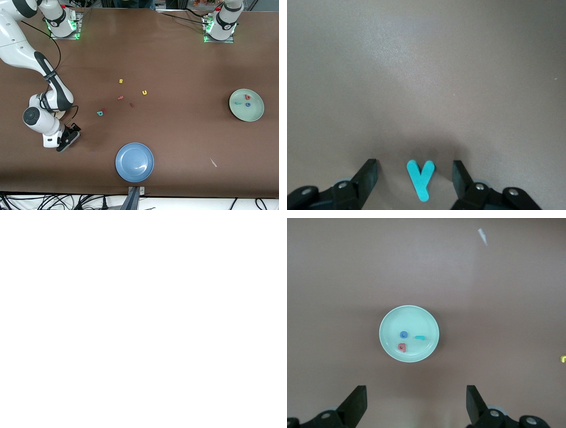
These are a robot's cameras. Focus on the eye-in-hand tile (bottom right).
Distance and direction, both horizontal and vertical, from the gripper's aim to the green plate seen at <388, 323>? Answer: left: 12.1 centimetres, then up: 3.1 centimetres
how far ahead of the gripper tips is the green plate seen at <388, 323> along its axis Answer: 40.5 centimetres
